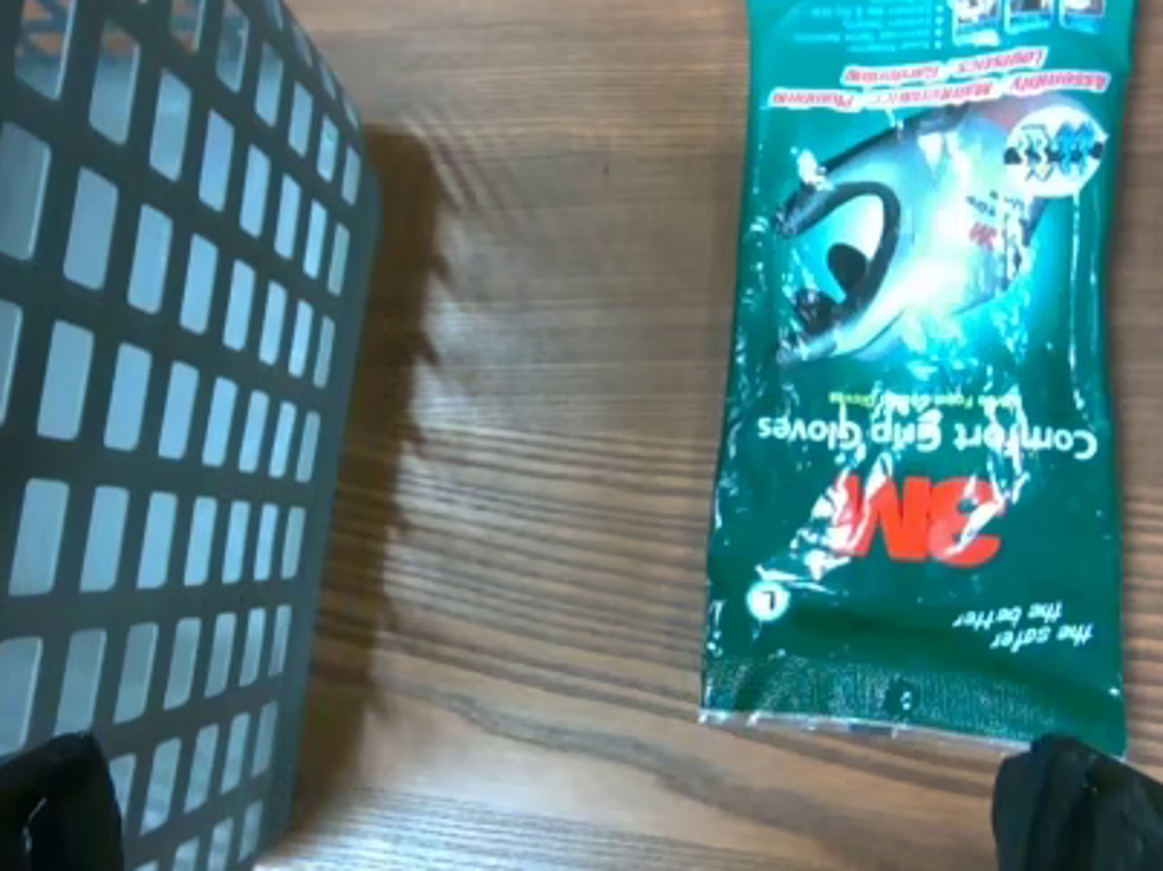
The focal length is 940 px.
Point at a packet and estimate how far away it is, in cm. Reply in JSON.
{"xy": [919, 485], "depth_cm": 33.1}
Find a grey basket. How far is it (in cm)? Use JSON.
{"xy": [7, 318], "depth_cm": 19.5}
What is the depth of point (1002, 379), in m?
0.326
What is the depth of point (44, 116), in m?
0.200
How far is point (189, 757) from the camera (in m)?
0.291
